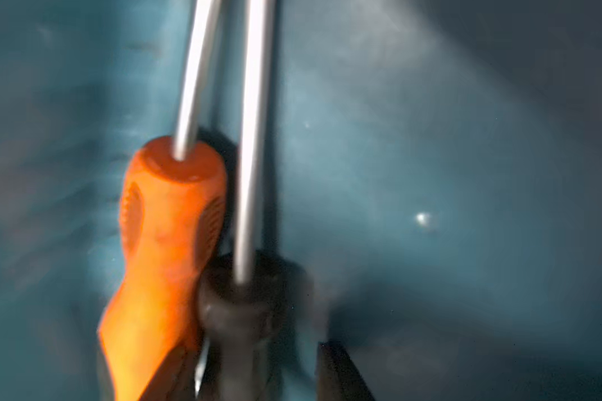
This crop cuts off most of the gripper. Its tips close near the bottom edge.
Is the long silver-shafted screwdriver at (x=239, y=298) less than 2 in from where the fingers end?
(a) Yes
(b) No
a
